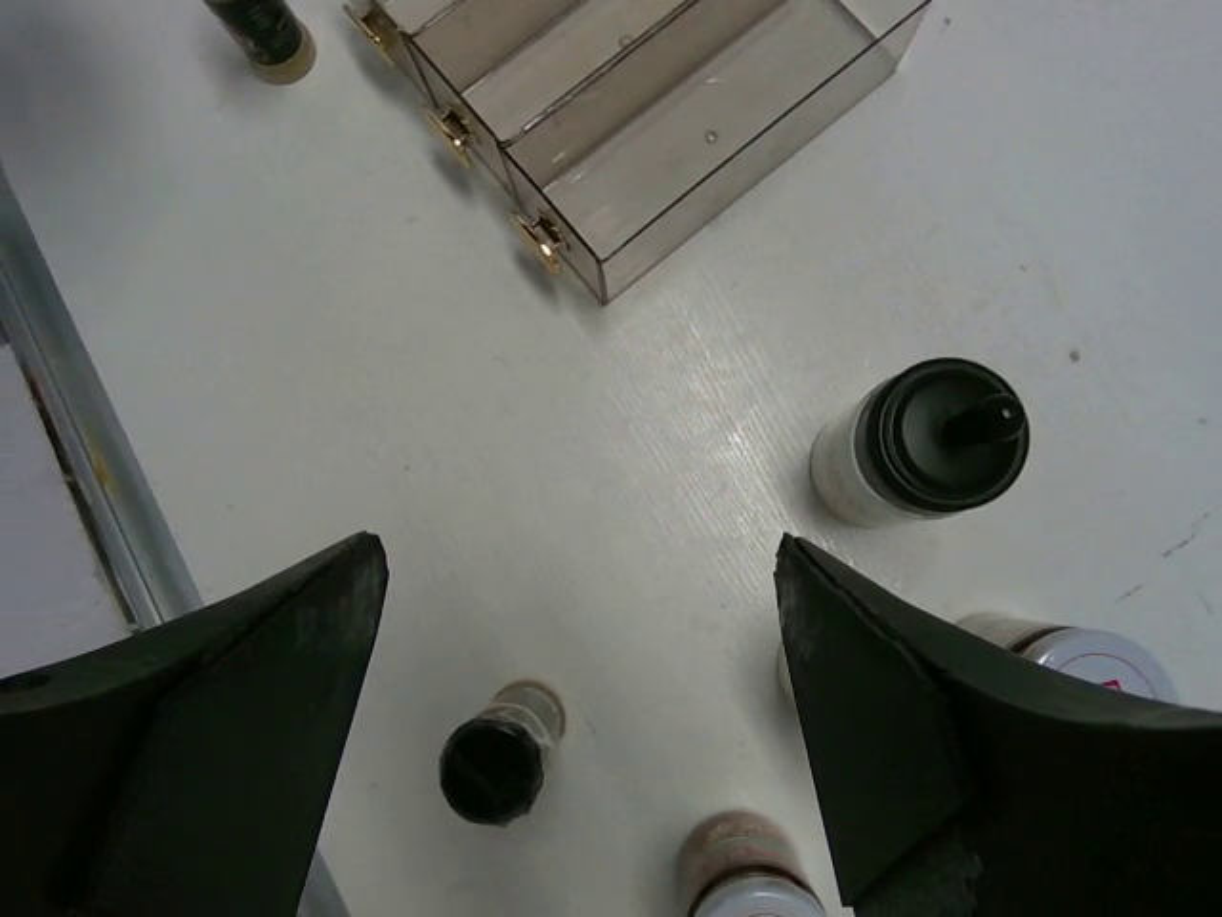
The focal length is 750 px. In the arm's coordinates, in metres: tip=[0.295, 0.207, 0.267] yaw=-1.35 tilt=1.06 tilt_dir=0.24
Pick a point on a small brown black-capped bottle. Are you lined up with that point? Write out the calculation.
Small brown black-capped bottle: pixel (277, 46)
Spot straight below the gripper: (617, 582)
Gap right in the picture ≈ -0.197 m
Gap up in the picture ≈ 0.300 m
Picture right, in the arm's axes = (cos(yaw), sin(yaw)) = (cos(-1.35), sin(-1.35)) = (0.219, -0.976)
Picture up, in the arm's axes = (-sin(yaw), cos(yaw)) = (0.976, 0.219)
Move = gap right × picture right + gap up × picture up = -0.197 × (0.219, -0.976) + 0.300 × (0.976, 0.219) = (0.250, 0.258) m
Goal = tip + move = (0.295, 0.207) + (0.250, 0.258) = (0.545, 0.465) m
Length of the move = √(0.250² + 0.258²) = 0.359 m
Lined up (within 0.02 m)? 0.359 ≥ 0.02, so no
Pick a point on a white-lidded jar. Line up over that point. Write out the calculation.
White-lidded jar: pixel (1100, 658)
Spot straight below the gripper: (617, 582)
Gap right in the picture ≈ 0.192 m
Gap up in the picture ≈ -0.030 m
Picture right, in the arm's axes = (cos(yaw), sin(yaw)) = (cos(-1.35), sin(-1.35)) = (0.219, -0.976)
Picture up, in the arm's axes = (-sin(yaw), cos(yaw)) = (0.976, 0.219)
Move = gap right × picture right + gap up × picture up = 0.192 × (0.219, -0.976) + (-0.030) × (0.976, 0.219) = (0.013, -0.194) m
Goal = tip + move = (0.295, 0.207) + (0.013, -0.194) = (0.308, 0.013) m
Length of the move = √(0.013² + (-0.194)²) = 0.194 m
Lined up already (within 0.02 m)? 0.194 ≥ 0.02, so no
